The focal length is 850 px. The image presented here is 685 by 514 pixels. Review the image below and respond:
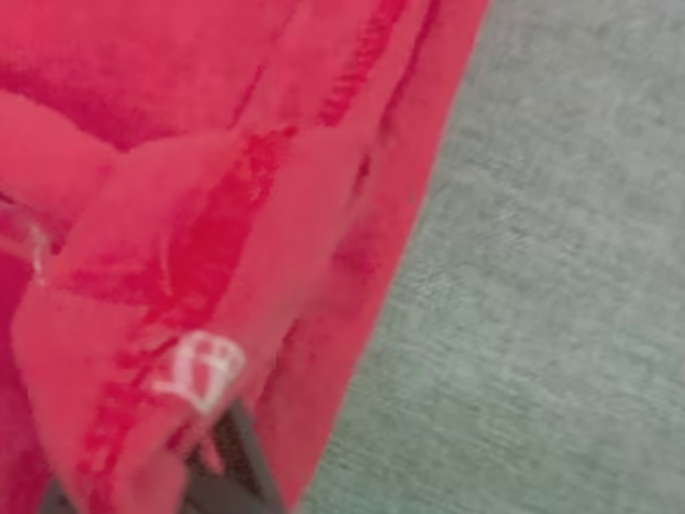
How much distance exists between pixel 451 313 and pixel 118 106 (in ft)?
0.202

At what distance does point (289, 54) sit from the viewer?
0.133 metres

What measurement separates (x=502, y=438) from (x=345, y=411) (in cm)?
2.4

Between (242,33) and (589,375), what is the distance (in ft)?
0.251

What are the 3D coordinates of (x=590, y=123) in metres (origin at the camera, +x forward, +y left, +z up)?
(0.157, -0.041, 0.023)

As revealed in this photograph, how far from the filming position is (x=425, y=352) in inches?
5.49

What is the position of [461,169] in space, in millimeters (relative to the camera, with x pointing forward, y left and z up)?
(149, -19, 14)

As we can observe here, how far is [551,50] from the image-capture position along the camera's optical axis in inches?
6.25

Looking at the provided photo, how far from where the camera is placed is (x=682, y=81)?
164 mm

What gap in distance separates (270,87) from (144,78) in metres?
0.020

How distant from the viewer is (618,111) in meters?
0.159

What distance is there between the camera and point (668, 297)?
15.3 centimetres

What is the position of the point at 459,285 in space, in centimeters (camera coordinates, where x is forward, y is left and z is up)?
(14.4, -1.8, -0.4)

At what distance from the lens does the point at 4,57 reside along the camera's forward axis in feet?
0.415

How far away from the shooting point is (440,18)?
13.9cm

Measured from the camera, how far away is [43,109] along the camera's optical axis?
0.121m
